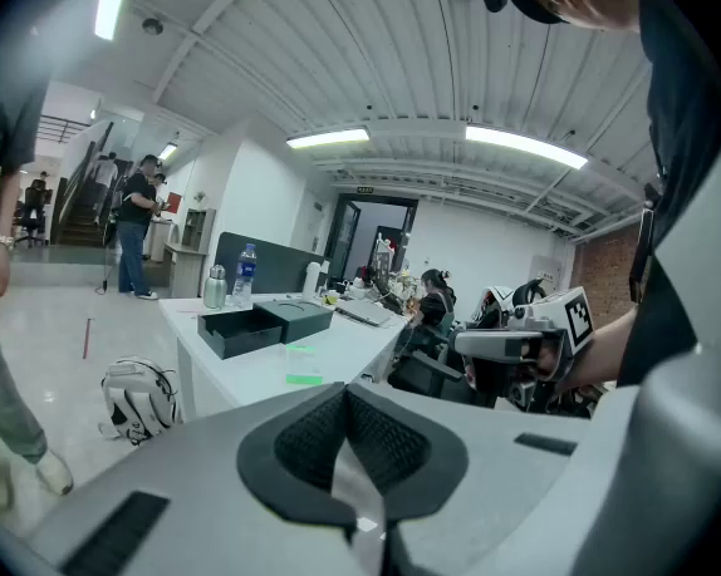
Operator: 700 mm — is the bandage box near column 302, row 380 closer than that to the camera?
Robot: yes
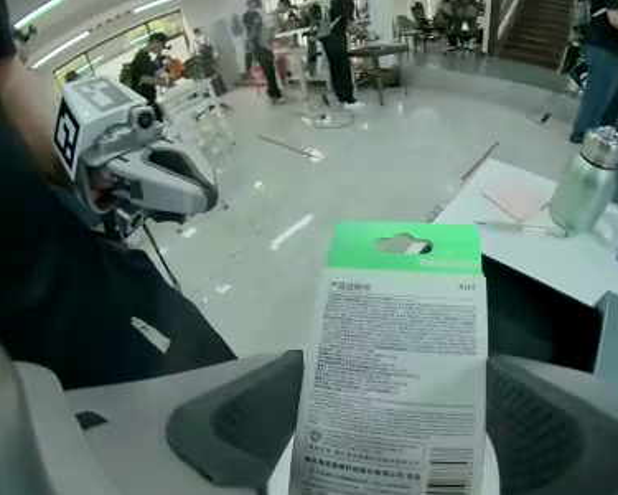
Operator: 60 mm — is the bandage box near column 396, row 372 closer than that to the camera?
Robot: no
